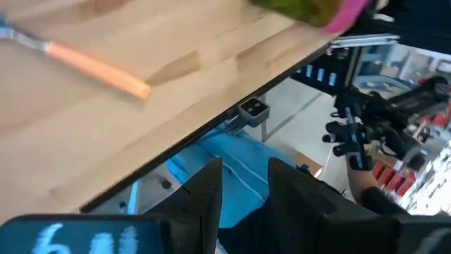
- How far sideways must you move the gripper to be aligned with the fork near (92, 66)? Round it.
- Roughly 6 inches left for the fork near (92, 66).
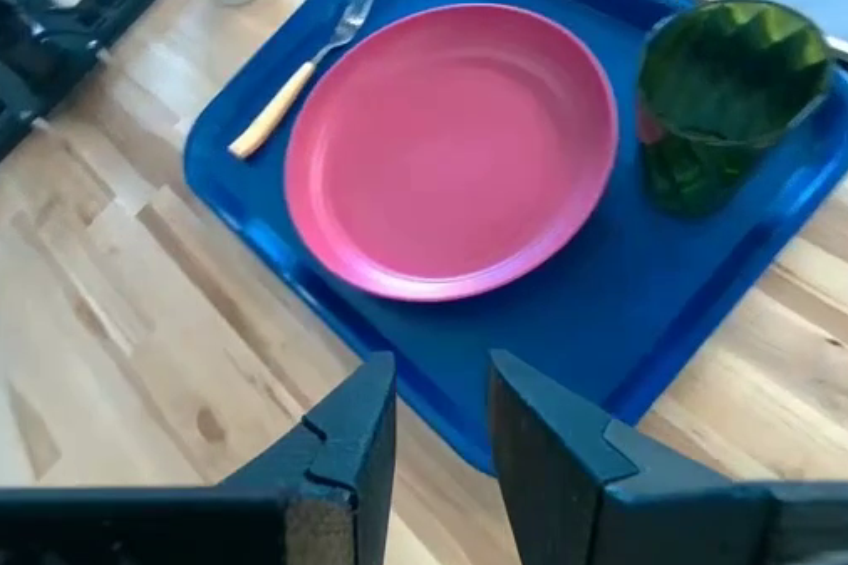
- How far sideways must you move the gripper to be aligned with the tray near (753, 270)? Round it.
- Roughly 8 inches right for the tray near (753, 270).
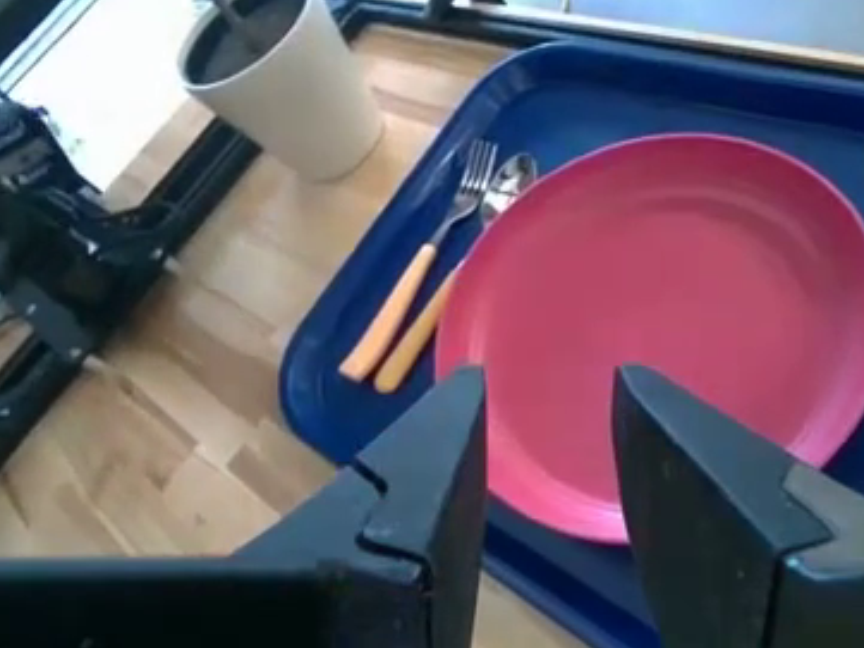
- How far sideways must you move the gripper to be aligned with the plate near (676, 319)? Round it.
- Roughly 4 inches right for the plate near (676, 319).
